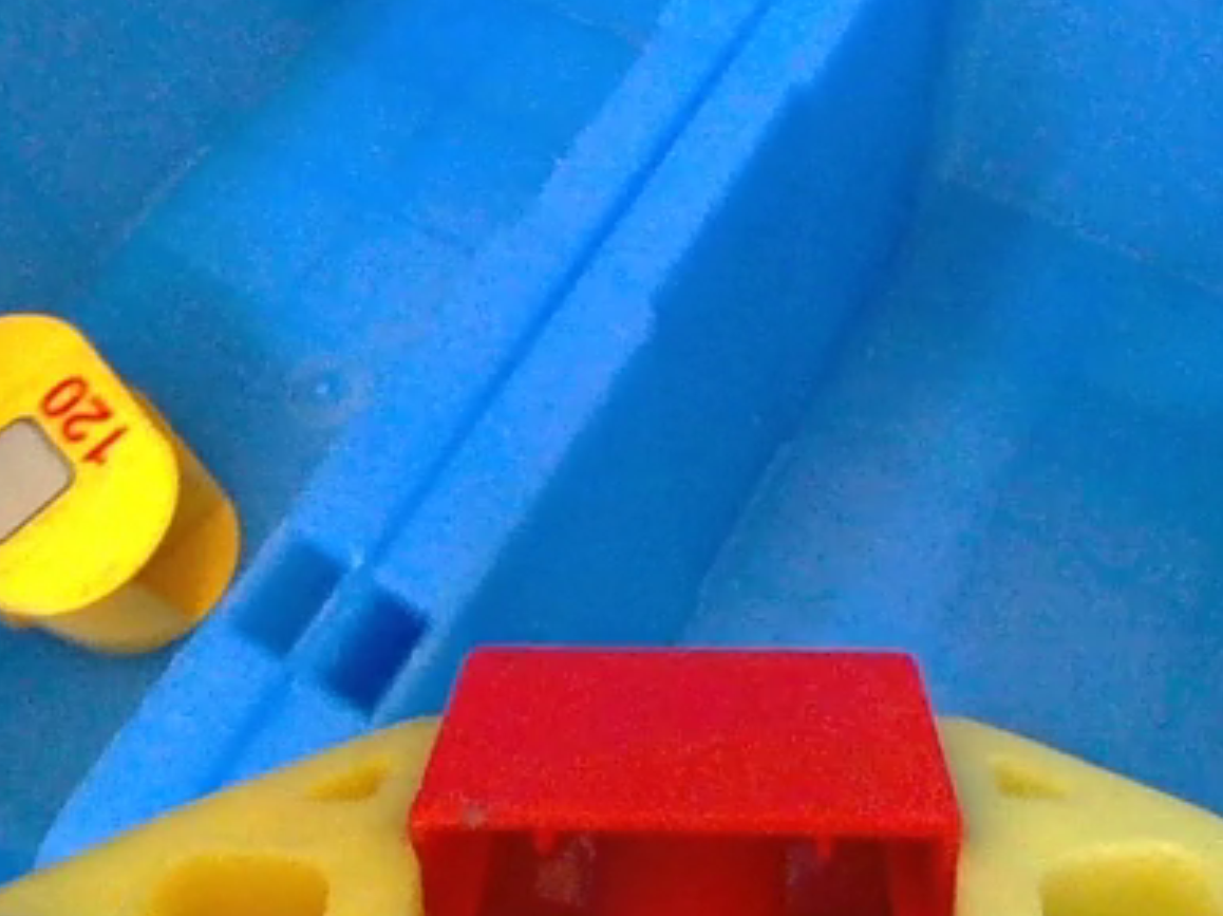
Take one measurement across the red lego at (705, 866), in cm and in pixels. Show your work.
Actual size ~ 3.0 cm
Endpoints: (422, 866), (955, 866)
Size in pixels = 955 - 422 = 533 px
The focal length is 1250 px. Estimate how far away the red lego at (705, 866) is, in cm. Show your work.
Depth = focal length * actual size / size in pixels = 1250 * 3.0 / 533 = 7.0 cm
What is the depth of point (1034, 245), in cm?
26.3
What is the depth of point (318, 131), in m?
0.293
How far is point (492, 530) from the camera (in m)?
0.129
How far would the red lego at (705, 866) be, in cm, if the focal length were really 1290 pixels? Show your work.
Depth = focal length * actual size / size in pixels = 1290 * 3.0 / 533 = 7.3 cm
